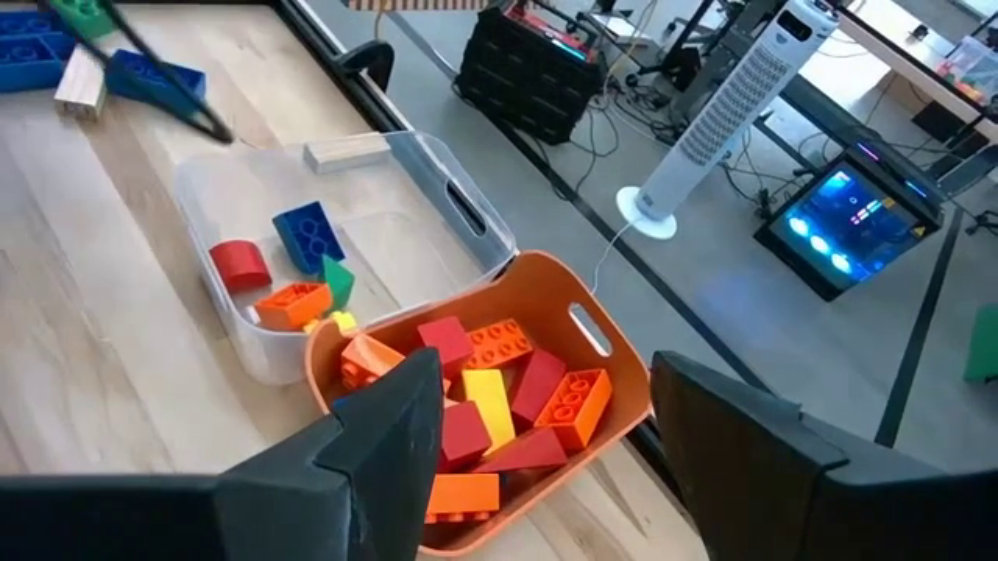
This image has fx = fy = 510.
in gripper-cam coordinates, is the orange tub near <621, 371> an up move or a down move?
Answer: Down from the camera's view.
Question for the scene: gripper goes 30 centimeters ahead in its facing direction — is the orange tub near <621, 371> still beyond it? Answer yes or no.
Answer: no
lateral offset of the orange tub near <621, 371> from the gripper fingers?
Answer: Approximately 7 centimeters to the right.
